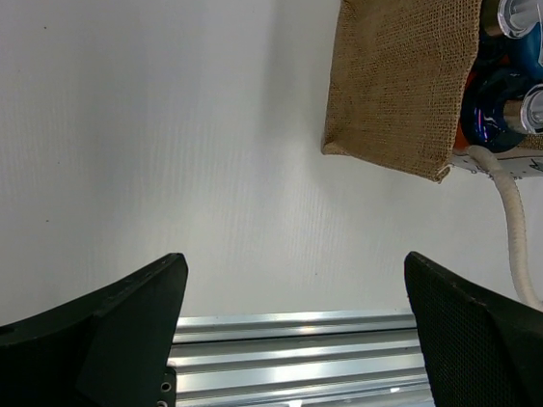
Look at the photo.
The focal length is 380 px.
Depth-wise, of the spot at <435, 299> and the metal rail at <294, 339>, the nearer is the spot at <435, 299>.
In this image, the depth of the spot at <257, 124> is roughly 33 cm.
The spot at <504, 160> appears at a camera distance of 23 cm.
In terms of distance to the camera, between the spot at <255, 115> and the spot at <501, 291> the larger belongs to the spot at <501, 291>.
